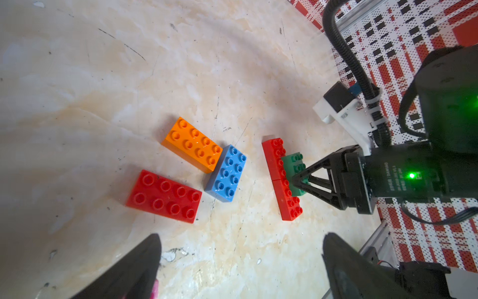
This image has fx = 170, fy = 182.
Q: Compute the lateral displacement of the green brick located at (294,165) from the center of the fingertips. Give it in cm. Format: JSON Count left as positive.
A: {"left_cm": -8.8}
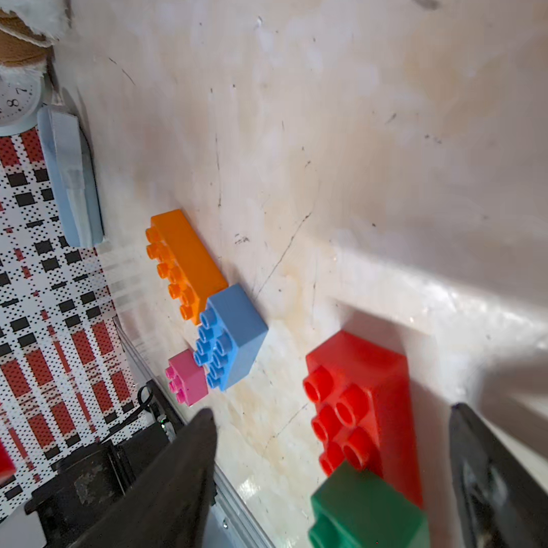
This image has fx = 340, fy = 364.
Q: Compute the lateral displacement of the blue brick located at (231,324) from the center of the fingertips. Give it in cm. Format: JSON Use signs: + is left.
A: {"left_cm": 5.0}
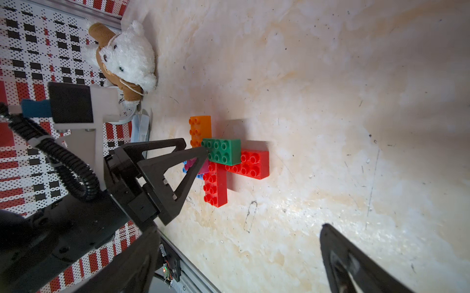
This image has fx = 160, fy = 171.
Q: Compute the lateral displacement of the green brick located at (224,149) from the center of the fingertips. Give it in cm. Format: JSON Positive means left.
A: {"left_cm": 1.7}
